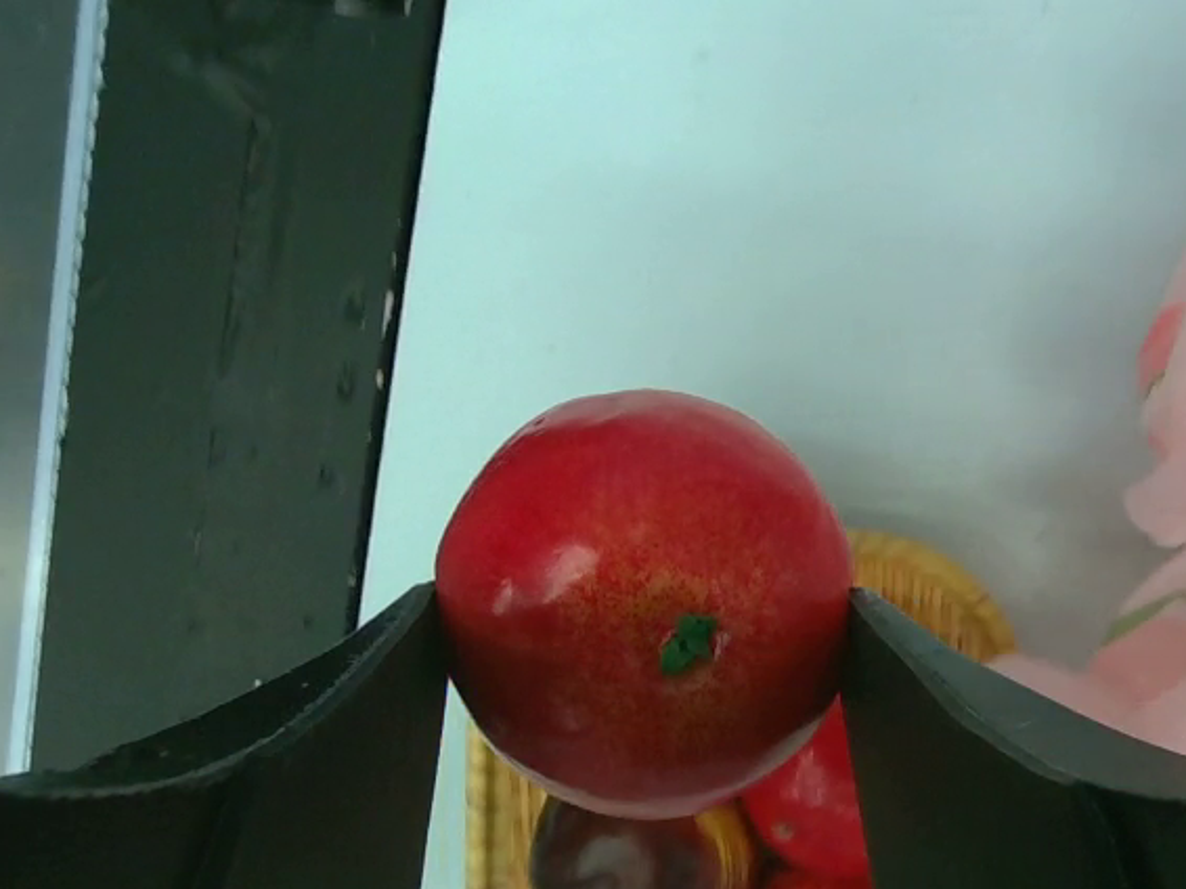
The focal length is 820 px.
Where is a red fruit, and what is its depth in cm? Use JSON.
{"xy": [642, 560], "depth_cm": 11.5}
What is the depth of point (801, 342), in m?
0.300
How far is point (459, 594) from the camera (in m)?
0.126
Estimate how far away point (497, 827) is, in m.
0.302
